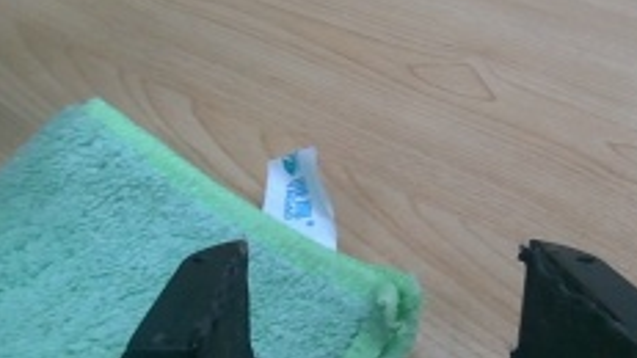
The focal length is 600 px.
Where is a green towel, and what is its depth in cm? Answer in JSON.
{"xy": [6, 304], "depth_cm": 14.7}
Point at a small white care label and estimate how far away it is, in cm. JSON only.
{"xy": [299, 205], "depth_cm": 15.5}
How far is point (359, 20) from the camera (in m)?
0.218
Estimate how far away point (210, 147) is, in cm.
18.7
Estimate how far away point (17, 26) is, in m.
0.233
